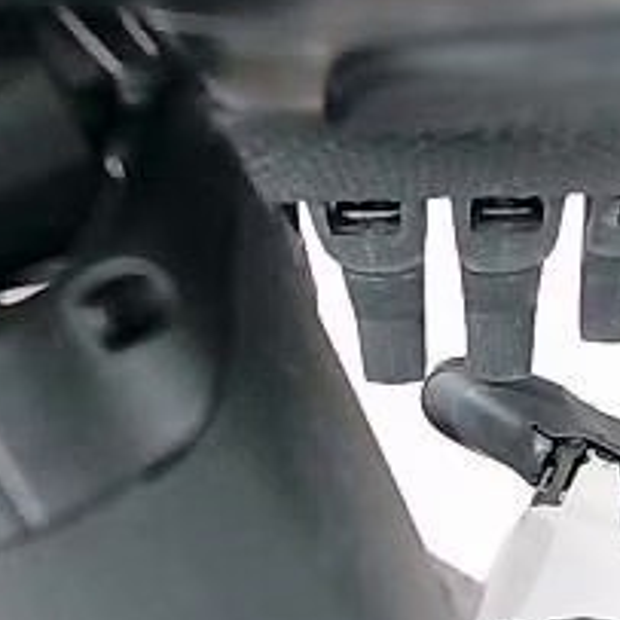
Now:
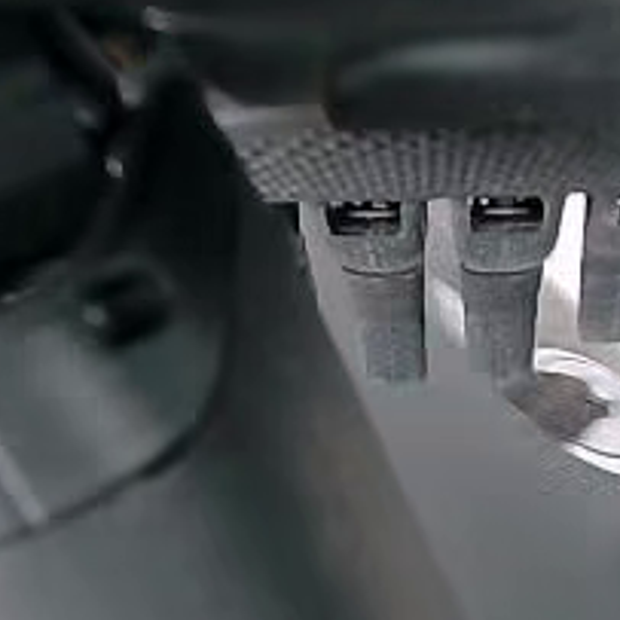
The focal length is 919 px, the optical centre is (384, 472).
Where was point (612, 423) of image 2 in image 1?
hidden
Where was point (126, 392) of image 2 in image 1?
moved
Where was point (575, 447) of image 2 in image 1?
hidden
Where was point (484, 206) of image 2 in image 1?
on the gripper
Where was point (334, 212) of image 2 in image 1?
on the gripper
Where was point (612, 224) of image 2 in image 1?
on the gripper
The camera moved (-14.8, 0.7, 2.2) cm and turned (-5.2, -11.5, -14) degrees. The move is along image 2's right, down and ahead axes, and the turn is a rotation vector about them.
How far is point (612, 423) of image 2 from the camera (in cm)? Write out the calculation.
Match in image 1: hidden, so can't triangulate
Depth ~ 67.4 cm
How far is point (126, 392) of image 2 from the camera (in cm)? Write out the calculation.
Match in image 1: it moved, so can't triangulate
Depth ~ 6.4 cm
